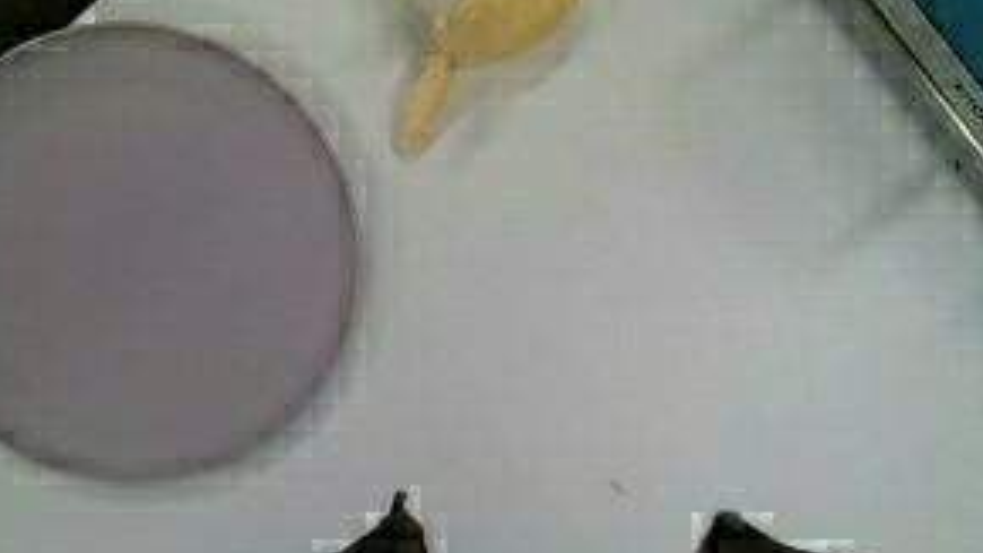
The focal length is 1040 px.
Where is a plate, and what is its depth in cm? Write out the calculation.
Pixel: (127, 252)
Opposite edges: (128, 22), (128, 476)
Span in the image = 476 − 22 = 454 px
Actual span ≈ 24.0 cm
Depth = focal length × actual span ÷ span in the image = 1040 × 24.0 ÷ 454 = 55.0 cm
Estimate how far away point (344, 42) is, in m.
0.576
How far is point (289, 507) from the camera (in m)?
0.572
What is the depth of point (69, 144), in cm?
54.6
